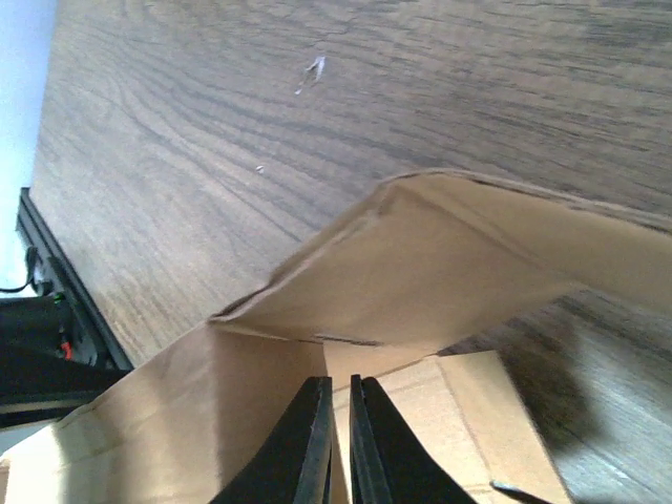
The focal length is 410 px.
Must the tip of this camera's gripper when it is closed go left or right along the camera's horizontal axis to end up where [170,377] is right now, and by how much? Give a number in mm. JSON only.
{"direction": "left", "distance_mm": 42}

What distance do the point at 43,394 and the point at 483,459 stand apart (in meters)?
0.140

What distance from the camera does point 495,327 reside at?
0.472ft

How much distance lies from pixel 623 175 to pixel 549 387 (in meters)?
0.069

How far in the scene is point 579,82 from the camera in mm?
128

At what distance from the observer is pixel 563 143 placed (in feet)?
0.428

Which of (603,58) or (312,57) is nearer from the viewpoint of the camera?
(603,58)

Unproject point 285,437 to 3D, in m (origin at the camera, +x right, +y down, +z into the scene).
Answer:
(-0.008, 0.029, 0.065)

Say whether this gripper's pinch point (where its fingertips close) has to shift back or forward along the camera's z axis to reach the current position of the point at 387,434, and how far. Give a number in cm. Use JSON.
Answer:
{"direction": "back", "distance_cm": 3.0}

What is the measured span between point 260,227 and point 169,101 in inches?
5.88

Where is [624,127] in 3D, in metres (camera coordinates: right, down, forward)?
(0.086, -0.037, 0.120)

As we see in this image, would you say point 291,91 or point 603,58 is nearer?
point 603,58

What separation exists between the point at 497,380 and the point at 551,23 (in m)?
0.121

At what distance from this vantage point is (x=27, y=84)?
0.566 m

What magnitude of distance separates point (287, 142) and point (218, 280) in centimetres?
9.9

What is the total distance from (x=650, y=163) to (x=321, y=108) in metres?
0.137

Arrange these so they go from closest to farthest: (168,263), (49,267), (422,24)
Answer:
(422,24) → (168,263) → (49,267)

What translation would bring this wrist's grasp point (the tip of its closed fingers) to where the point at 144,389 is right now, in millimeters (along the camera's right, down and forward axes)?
(-52, 2, 13)

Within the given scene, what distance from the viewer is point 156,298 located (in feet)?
1.028

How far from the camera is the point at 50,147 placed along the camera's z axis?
20.17 inches

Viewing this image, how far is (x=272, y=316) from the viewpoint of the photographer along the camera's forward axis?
0.120m

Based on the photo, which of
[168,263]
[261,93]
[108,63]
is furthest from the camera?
[108,63]

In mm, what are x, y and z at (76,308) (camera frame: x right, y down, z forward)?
(-261, 57, 411)

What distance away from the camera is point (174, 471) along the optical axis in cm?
9.6

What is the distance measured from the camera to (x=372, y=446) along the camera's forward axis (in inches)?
2.52

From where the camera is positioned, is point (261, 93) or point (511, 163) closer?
point (511, 163)

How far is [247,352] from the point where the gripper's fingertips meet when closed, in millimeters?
28
